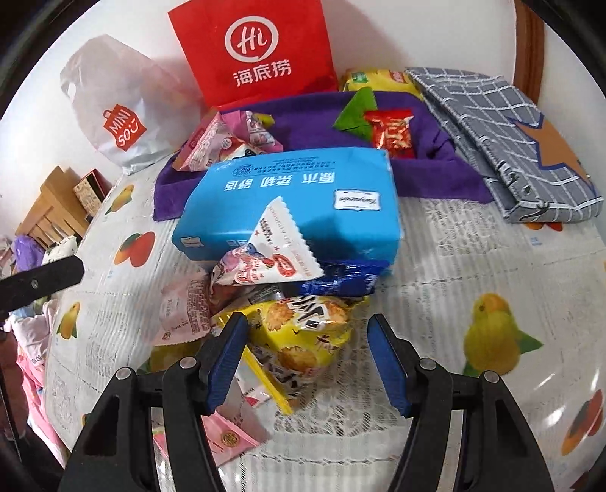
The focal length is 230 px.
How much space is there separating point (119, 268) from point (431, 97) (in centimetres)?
47.3

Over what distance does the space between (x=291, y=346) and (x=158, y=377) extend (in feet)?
0.20

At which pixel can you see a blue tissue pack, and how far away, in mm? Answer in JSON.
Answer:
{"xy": [295, 201], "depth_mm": 137}

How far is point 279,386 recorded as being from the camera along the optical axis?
106 millimetres

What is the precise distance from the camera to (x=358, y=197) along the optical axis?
0.426ft

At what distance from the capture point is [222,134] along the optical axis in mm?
200

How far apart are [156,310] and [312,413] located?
16.4 centimetres

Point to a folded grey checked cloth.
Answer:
(508, 140)

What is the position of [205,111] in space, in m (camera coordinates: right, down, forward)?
(-0.197, -0.281, 0.352)

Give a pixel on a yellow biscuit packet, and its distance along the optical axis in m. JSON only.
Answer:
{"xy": [303, 341], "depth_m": 0.099}

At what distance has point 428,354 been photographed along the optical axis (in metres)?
0.13

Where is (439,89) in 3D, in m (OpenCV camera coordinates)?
(0.180, -0.231, 0.218)

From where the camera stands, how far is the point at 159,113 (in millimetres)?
284

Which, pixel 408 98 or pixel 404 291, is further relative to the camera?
pixel 408 98

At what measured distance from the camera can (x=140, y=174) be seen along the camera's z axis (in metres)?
0.36

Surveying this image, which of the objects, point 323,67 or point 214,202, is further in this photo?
point 323,67

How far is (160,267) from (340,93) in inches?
13.52

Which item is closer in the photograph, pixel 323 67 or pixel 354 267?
pixel 354 267

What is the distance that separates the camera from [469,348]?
0.12 meters

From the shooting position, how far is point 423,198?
0.20 meters

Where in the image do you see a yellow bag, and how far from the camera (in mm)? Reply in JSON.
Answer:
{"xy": [379, 78], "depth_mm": 294}
